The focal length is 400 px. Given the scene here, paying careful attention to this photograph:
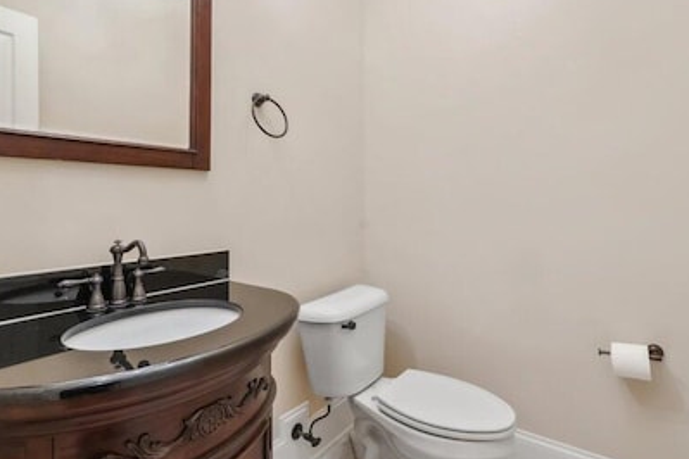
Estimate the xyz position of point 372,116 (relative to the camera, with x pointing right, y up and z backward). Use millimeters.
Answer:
(137, 580, -1984)

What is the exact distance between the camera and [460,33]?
172 centimetres

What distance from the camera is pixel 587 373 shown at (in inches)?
60.4

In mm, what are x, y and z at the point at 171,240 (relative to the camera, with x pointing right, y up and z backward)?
(-528, -28, -1218)

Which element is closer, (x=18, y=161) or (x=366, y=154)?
(x=18, y=161)

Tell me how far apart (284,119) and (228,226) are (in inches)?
19.2

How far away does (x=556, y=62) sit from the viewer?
1.51m

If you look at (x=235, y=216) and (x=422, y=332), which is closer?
(x=235, y=216)

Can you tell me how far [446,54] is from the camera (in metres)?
1.75

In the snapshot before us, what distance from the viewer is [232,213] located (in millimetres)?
1390

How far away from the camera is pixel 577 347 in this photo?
1.54 meters

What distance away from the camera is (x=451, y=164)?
1.78 m

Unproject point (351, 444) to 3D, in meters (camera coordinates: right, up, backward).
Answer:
(0.03, -0.98, -1.91)

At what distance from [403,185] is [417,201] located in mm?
104

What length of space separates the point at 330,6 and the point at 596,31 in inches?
43.0

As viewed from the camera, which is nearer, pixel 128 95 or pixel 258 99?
pixel 128 95

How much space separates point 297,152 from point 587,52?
1.16 metres

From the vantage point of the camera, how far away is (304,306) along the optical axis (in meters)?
1.57

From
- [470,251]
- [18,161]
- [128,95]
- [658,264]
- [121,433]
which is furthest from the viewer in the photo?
[470,251]

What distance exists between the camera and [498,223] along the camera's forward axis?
66.2 inches

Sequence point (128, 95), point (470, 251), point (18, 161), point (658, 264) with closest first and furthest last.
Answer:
point (18, 161) < point (128, 95) < point (658, 264) < point (470, 251)

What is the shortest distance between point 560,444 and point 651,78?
1393 mm

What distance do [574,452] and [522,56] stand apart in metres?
1.56
